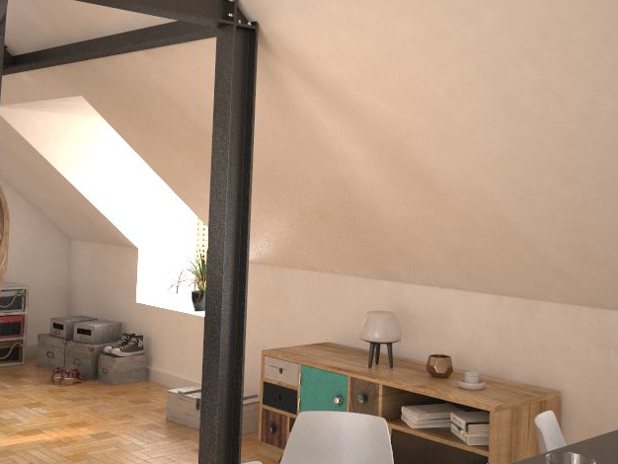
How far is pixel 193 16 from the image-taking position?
3723mm

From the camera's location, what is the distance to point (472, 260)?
471 cm

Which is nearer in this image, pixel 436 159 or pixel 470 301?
pixel 436 159

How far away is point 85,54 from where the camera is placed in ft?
16.2

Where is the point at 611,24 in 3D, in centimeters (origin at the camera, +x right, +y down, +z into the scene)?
(102, -70, 286)

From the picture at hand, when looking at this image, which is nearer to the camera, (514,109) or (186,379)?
(514,109)

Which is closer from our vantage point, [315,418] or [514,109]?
[315,418]

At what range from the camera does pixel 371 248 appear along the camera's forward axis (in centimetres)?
525

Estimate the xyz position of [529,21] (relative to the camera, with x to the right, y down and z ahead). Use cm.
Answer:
(79, -75, 305)

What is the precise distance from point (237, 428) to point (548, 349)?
171cm

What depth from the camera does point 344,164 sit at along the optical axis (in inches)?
181

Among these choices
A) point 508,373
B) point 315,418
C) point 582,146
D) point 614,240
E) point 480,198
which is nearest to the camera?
point 315,418

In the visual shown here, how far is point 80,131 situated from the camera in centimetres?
728

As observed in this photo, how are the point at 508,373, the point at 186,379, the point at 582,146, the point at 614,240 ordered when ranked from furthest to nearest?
the point at 186,379 > the point at 508,373 > the point at 614,240 > the point at 582,146

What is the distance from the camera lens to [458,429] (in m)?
4.42

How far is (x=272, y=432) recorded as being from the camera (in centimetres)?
541

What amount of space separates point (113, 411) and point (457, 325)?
275cm

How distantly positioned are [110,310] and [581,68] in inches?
230

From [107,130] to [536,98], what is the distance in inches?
191

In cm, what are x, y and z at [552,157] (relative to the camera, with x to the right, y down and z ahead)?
(102, -31, 362)

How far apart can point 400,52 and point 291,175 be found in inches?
62.0

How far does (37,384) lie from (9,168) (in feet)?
6.33

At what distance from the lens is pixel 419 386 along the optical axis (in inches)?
180
